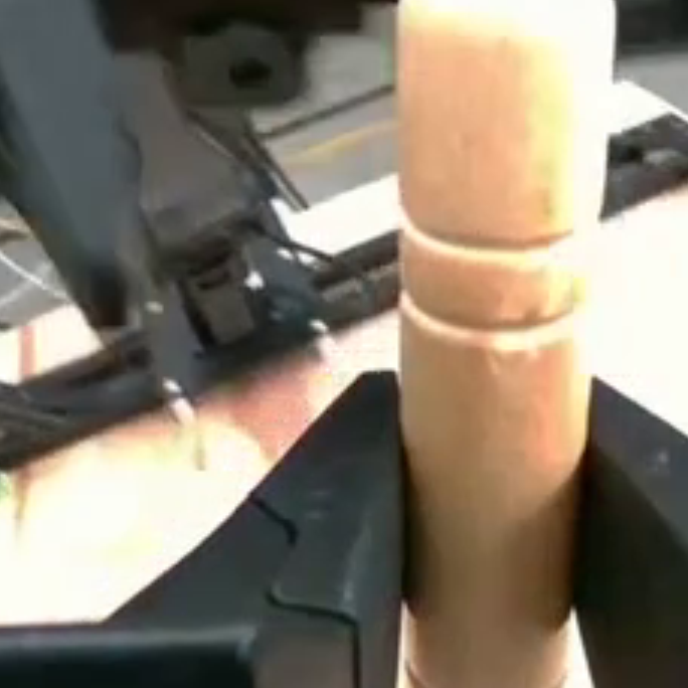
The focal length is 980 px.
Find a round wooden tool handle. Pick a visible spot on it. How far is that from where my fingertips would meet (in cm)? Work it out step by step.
Where the fingertips would meet: pixel (495, 406), depth: about 10.9 cm
Round wooden tool handle: pixel (505, 40), depth: about 7.1 cm
Ahead = object depth - fingertip depth = 7.1 - 10.9 = -3.8 cm
Right of the fingertips: about -0.3 cm
Down from the fingertips: about -3.3 cm
Straight-line distance = sqrt(ahead^2 + right^2 + down^2) = sqrt((-3.8)^2 + (-0.3)^2 + (-3.3)^2) = 5.0 cm
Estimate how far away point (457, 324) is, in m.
0.080
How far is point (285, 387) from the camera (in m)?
0.666
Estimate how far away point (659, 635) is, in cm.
7.2
